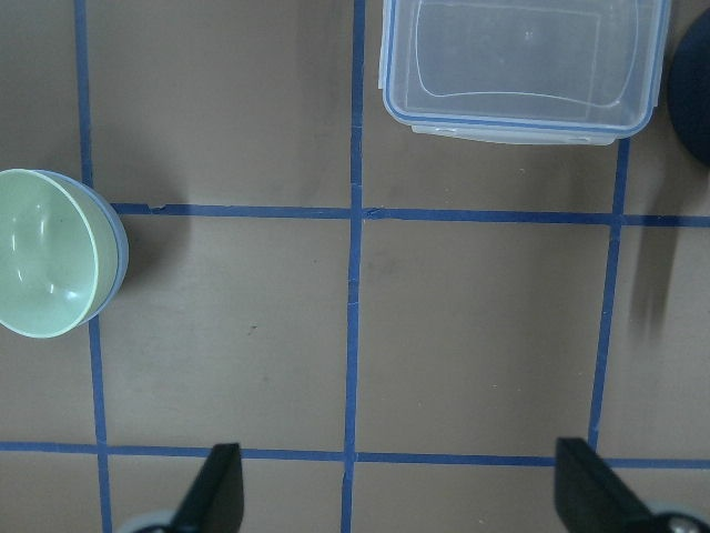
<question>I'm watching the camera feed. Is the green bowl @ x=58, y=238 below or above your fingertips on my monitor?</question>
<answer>above</answer>
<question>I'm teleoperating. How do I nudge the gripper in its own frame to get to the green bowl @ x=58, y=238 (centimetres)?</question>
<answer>28.4 to the left, 4.9 up and 31.3 forward</answer>
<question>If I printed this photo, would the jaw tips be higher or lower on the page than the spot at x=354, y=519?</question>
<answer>higher</answer>
